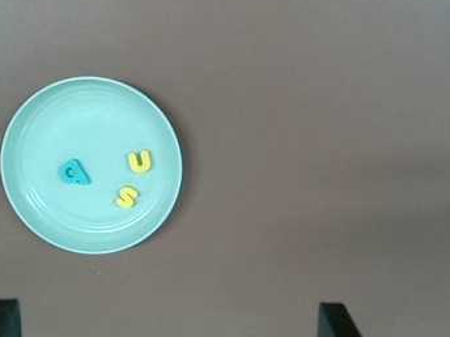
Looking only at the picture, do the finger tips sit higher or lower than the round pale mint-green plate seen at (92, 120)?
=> lower
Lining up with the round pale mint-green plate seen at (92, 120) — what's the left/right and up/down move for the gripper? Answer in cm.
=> left: 11.3 / up: 2.4
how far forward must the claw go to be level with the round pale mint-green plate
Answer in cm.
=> 40.5
